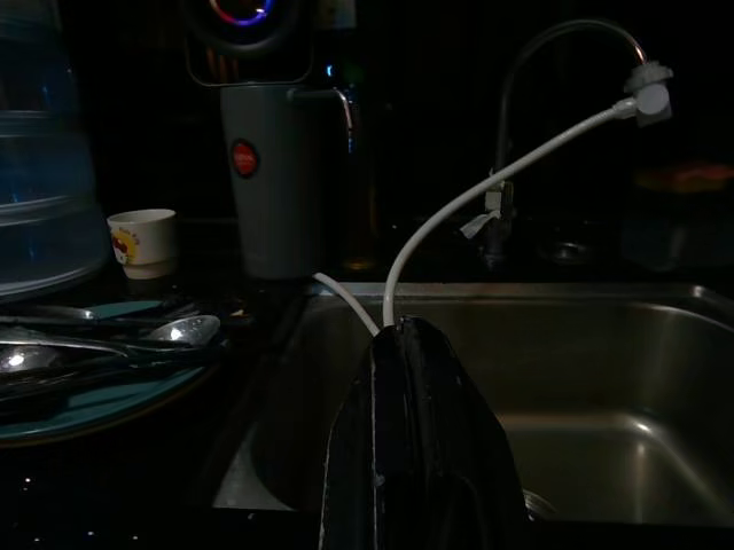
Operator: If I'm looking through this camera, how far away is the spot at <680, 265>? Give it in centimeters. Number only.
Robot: 62.6
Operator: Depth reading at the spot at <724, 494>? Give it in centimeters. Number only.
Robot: 50.6
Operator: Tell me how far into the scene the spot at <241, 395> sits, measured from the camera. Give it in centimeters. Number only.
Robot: 38.9
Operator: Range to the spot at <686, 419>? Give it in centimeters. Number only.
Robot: 57.4
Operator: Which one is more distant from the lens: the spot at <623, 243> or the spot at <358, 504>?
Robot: spot at <623, 243>
